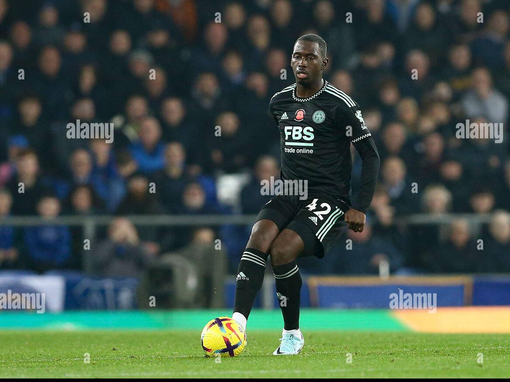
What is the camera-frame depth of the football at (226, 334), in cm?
656.6
